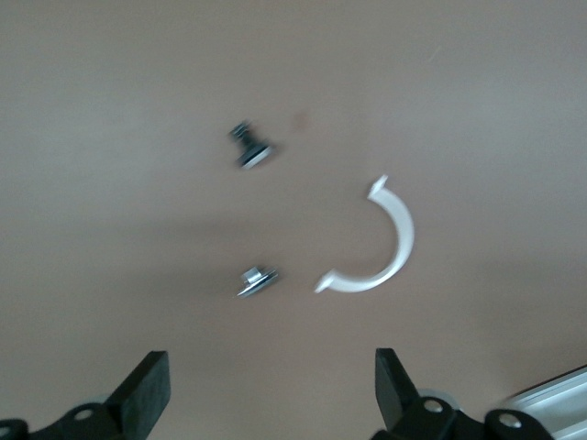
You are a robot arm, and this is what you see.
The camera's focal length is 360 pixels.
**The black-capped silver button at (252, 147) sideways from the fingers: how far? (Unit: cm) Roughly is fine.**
6 cm to the left or so.

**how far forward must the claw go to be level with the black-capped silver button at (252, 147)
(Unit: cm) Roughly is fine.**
39 cm more.

